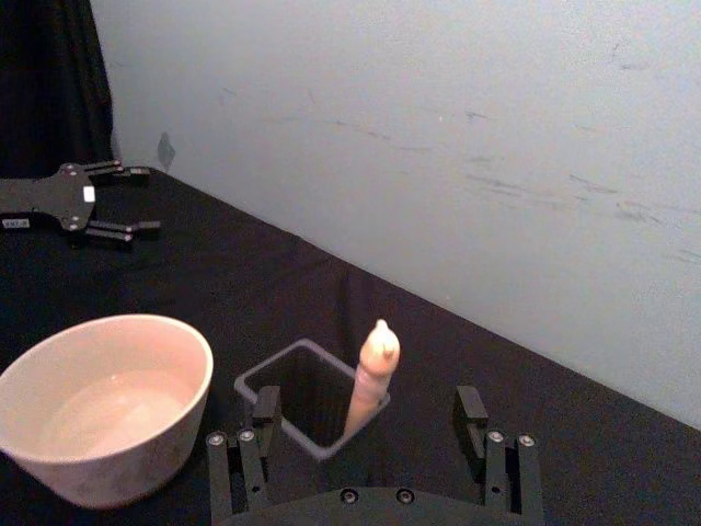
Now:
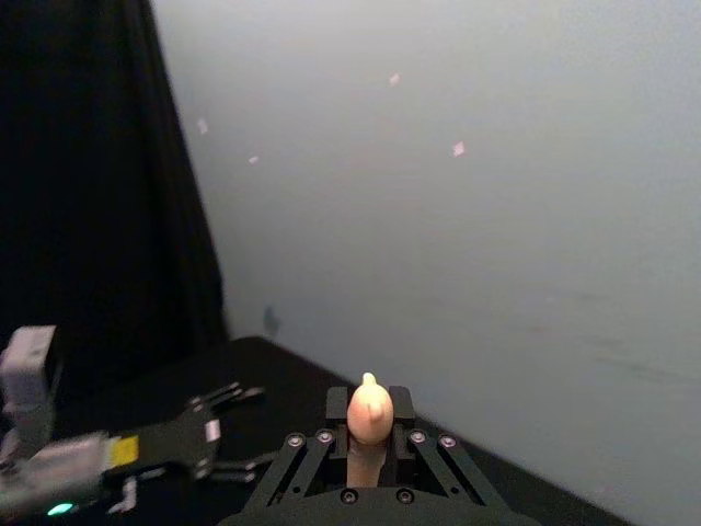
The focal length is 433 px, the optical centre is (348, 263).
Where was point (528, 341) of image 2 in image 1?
[414, 162]
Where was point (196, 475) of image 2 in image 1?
[68, 227]
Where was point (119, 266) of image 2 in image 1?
out of view
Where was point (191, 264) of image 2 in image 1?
[72, 75]
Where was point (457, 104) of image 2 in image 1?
out of view
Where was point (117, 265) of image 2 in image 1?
out of view
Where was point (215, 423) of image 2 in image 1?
[90, 189]
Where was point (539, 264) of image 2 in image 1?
[436, 83]
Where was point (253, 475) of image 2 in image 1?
[132, 236]
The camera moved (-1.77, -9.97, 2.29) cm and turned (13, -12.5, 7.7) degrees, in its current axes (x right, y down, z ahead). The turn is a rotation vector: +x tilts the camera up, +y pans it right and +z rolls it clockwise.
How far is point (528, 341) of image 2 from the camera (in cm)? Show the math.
In image 1: (414, 162)
Lens distortion: small
With the camera's turn undone = (414, 162) rotated by (-13, 12.5, -7.7) degrees = (504, 245)
Parallax in y = 245 − 341 = -96 px
Pixels from centre = 245 − 263 = -18 px
Depth = (focal length × move down − pixels from centre × move ahead) / parallax = (433 × (-9.97) − (-18) × 2.29) / (-96) = (-4317.01 − (-41.22)) / (-96) = -4275.79 / (-96) = 44.5 cm
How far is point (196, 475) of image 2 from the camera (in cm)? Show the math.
In image 1: (68, 227)
Lens distortion: small
With the camera's turn undone = (68, 227) rotated by (-13, 12.5, -7.7) degrees = (188, 353)
Parallax in y = 353 − 475 = -122 px
Pixels from centre = 353 − 263 = 90 px
Depth = (focal length × move down − pixels from centre × move ahead) / parallax = (433 × (-9.97) − 90 × 2.29) / (-122) = (-4317.01 − 206.1) / (-122) = -4523.11 / (-122) = 37.1 cm
